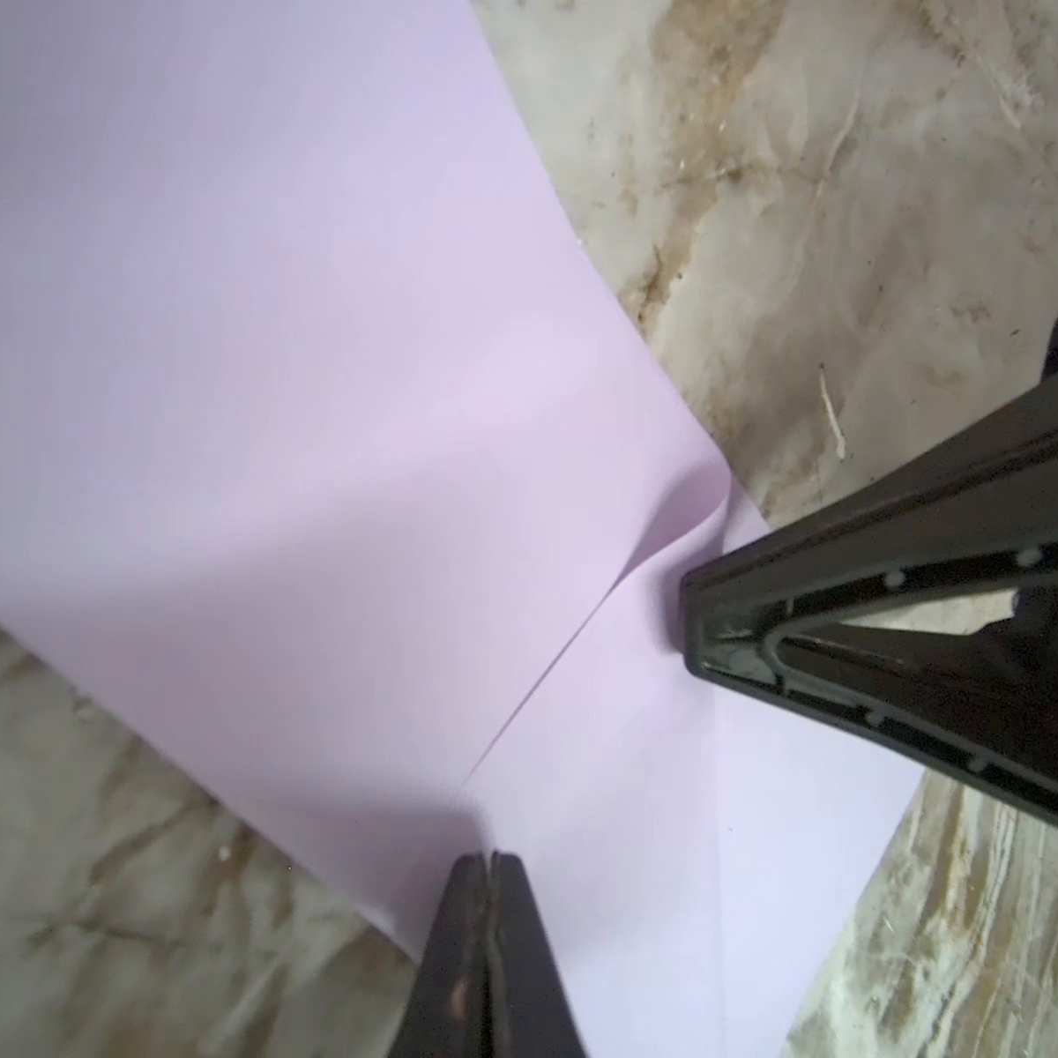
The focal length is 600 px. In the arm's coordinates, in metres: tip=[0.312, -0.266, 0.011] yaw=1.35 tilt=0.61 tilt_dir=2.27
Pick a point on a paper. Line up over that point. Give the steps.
Paper: pixel (153, 295)
Going straight down, the gripper lands at: (476, 888)
Gap right in the picture ≈ -0.046 m
Gap up in the picture ≈ 0.084 m
Picture right, in the arm's axes = (cos(yaw), sin(yaw)) = (cos(1.35), sin(1.35)) = (0.219, 0.976)
Picture up, in the arm's axes = (-sin(yaw), cos(yaw)) = (-0.976, 0.219)
Move = gap right × picture right + gap up × picture up = -0.046 × (0.219, 0.976) + 0.084 × (-0.976, 0.219) = (-0.092, -0.026) m
Target = tip + move = (0.312, -0.266) + (-0.092, -0.026) = (0.220, -0.292) m
Length of the move = √((-0.092)² + (-0.026)²) = 0.096 m
Lined up before the move (within 0.02 m)? 0.096 ≥ 0.02, so no
